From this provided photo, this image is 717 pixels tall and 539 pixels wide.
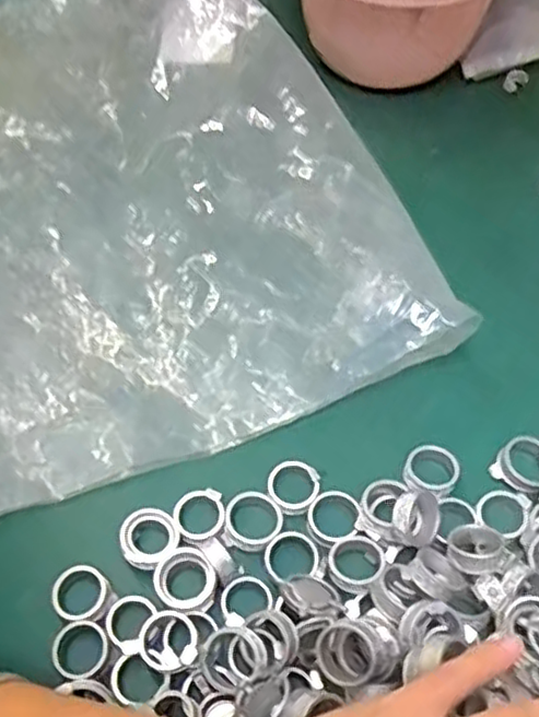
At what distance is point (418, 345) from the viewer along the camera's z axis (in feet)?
1.203

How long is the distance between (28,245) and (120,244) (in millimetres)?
54

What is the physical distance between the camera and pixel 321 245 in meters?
0.401

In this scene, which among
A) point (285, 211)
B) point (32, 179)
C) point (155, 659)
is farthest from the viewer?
point (32, 179)

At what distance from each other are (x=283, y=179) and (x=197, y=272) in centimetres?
7.3

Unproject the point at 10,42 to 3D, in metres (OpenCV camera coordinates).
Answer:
(-0.178, -0.215, 0.521)

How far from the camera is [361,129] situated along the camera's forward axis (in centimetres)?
48.3

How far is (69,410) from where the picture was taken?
37.9cm

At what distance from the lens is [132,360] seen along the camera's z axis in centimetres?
39.9

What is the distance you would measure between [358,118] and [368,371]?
0.198 m

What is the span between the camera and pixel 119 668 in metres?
0.306

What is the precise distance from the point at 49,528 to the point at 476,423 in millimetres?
222

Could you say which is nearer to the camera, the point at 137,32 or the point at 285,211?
the point at 285,211

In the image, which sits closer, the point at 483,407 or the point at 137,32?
the point at 483,407

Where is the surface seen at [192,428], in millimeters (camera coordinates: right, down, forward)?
(-39, 36, 375)

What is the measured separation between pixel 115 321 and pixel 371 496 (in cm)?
17.2

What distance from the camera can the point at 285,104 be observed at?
1.470 ft

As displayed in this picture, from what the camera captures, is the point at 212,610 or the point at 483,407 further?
the point at 483,407

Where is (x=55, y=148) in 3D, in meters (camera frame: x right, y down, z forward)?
(-0.135, -0.131, 0.472)

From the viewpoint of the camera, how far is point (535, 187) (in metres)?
0.477

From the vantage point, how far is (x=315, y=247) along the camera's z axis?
0.404 meters

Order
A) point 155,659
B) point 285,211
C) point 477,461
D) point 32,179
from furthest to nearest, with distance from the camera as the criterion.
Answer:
point 32,179 → point 285,211 → point 477,461 → point 155,659

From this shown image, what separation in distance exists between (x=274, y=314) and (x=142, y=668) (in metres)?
0.191
